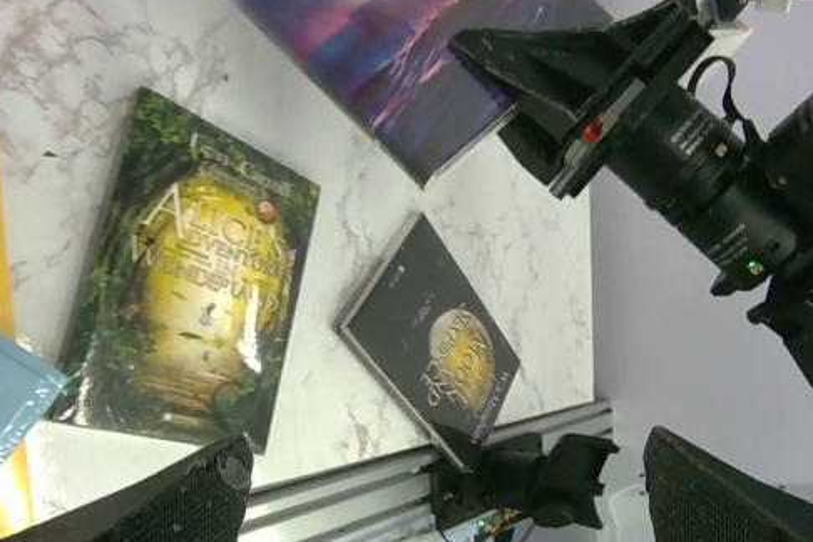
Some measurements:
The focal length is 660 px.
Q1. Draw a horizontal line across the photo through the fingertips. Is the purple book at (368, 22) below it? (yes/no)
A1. No.

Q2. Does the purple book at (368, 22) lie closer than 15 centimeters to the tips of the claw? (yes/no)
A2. No.

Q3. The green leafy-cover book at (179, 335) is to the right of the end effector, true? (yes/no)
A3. No.

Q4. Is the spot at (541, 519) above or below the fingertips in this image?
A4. Below.

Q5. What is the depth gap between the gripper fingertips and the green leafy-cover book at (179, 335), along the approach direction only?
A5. 0.207 meters.

